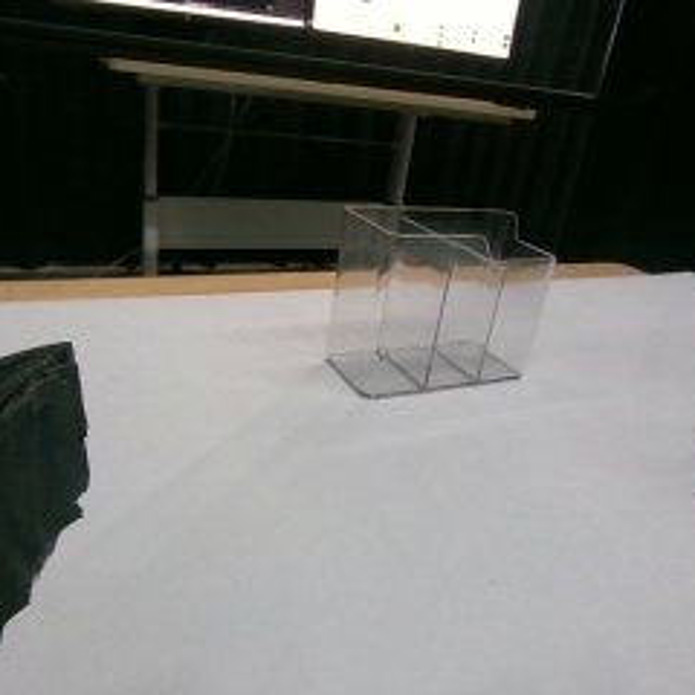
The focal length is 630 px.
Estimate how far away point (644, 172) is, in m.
1.529
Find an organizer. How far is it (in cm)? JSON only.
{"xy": [441, 276], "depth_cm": 36.4}
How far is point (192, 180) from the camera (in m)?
2.065
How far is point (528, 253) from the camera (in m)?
0.410
